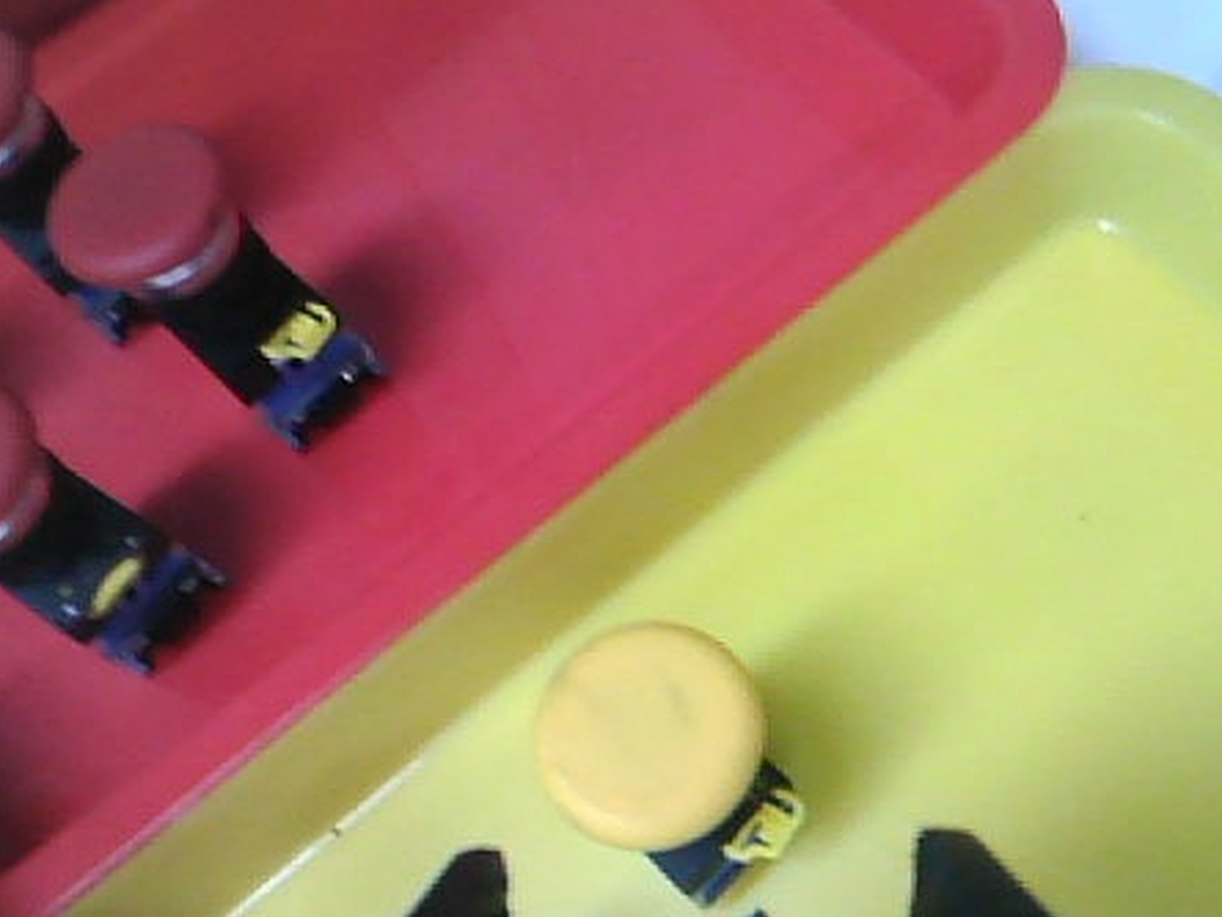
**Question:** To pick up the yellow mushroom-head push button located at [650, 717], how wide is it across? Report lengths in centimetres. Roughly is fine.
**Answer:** 4 cm.

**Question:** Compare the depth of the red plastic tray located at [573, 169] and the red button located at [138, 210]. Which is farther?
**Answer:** The red plastic tray.

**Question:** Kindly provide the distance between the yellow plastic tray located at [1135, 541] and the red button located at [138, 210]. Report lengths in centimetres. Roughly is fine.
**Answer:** 22 cm.

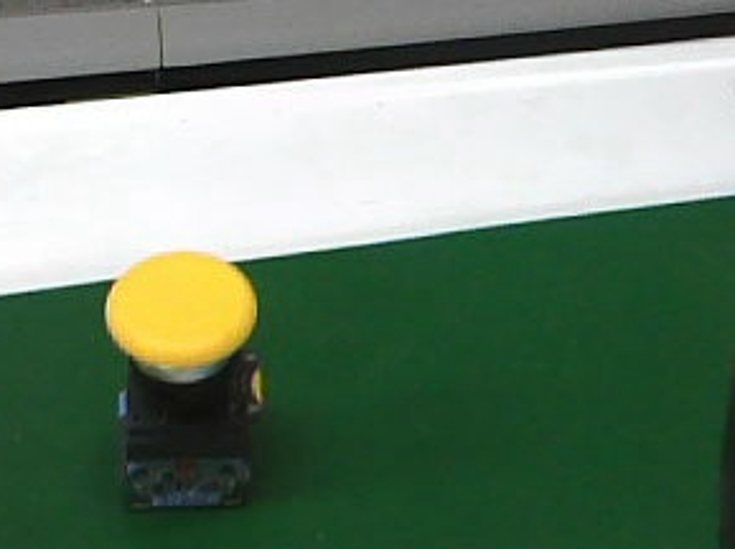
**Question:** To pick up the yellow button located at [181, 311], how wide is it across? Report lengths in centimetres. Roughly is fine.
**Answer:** 4 cm.

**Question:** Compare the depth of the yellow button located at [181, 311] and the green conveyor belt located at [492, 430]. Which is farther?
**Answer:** The green conveyor belt.

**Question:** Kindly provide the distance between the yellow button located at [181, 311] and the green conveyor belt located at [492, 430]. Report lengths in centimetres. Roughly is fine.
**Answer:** 12 cm.

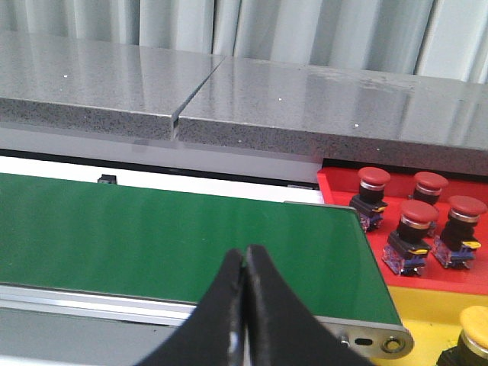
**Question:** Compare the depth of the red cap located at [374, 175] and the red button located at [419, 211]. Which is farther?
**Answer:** The red cap.

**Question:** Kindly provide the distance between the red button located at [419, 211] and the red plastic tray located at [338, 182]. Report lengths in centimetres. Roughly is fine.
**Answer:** 19 cm.

